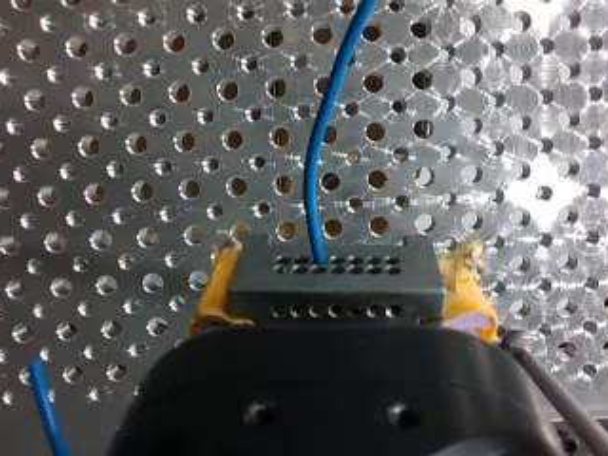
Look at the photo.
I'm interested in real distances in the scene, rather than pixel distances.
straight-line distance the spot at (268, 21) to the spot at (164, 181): 0.080 m
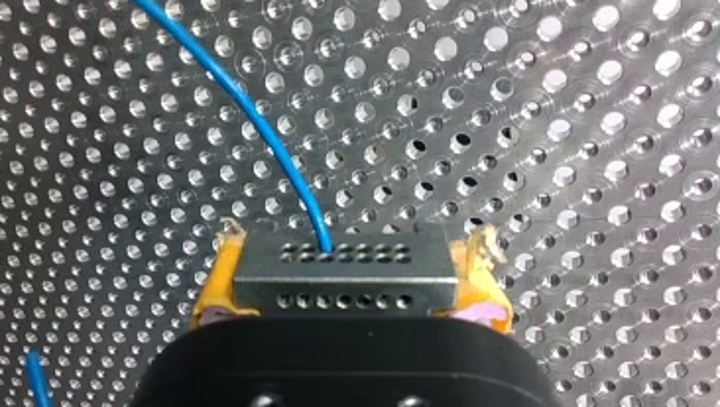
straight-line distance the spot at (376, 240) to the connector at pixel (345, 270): 0.012 m
